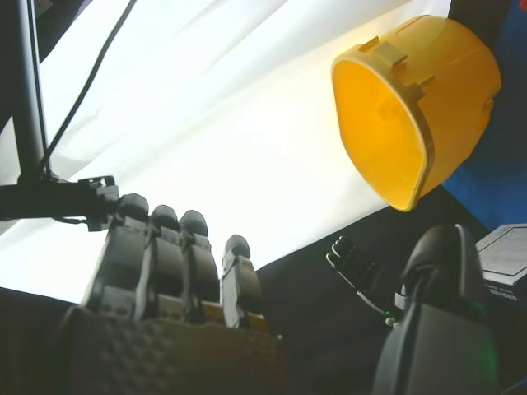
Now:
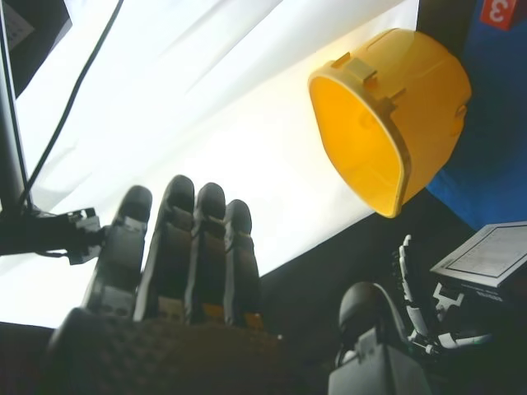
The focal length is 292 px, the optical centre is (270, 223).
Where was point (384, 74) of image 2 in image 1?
[414, 60]
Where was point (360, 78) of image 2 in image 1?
[389, 63]
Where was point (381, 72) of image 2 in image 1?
[411, 57]
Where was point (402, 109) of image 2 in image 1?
[430, 97]
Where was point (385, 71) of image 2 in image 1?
[415, 56]
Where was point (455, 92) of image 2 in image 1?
[485, 84]
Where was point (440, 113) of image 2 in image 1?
[468, 104]
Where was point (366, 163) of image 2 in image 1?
[383, 155]
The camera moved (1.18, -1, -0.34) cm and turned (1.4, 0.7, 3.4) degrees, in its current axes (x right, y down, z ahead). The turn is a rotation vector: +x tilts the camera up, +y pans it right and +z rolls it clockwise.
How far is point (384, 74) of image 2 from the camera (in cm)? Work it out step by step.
Match in image 1: (414, 60)
Lens distortion: too large to triangulate
Depth ≈ 26.0 cm
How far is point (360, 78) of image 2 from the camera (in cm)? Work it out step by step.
Match in image 1: (389, 63)
Lens distortion: too large to triangulate
Depth ≈ 25.5 cm
